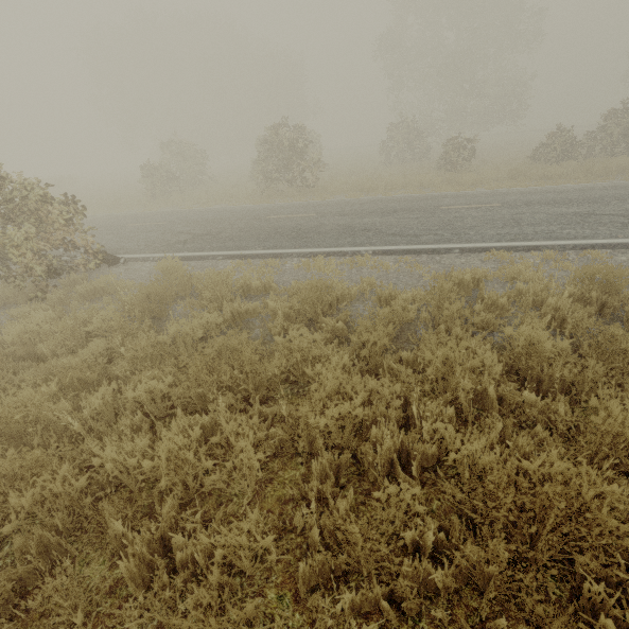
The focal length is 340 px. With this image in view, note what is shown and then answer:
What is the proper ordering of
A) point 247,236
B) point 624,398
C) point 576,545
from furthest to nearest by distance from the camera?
point 247,236 > point 624,398 > point 576,545

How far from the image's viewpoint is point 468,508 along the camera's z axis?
279cm

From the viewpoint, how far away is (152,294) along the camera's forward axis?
238 inches

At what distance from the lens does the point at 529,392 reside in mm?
3636

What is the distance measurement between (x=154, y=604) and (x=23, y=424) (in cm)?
230

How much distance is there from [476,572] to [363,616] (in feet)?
2.68

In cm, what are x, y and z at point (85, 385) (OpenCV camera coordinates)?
(-291, 90, 428)

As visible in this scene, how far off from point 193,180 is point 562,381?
2480 cm

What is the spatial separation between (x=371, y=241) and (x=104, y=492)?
740cm

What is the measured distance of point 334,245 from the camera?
8656 millimetres

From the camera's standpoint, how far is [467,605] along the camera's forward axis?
232 cm

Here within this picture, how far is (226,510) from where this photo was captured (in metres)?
3.04

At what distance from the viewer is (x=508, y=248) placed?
7.52 meters

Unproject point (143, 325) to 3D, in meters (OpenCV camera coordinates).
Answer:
(-2.89, 0.18, 5.70)

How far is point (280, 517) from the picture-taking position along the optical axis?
2953mm

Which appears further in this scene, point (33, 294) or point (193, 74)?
point (193, 74)

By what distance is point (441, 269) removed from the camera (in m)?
7.05

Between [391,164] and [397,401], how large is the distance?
24.7 metres

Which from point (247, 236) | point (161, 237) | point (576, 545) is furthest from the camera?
point (161, 237)

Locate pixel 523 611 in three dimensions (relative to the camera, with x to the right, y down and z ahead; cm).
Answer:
(137, 194, 227)

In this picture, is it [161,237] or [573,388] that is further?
[161,237]

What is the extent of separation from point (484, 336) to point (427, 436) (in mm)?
1992

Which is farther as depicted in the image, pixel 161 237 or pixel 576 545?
pixel 161 237
